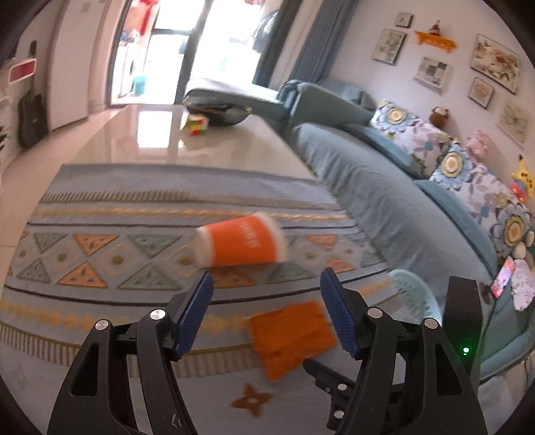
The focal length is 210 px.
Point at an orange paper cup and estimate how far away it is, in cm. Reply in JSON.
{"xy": [253, 239], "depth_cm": 26.0}
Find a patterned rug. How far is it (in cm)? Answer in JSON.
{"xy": [104, 247], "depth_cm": 22.1}
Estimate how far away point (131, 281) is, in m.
0.21
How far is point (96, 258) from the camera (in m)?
0.20
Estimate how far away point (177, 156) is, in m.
0.45
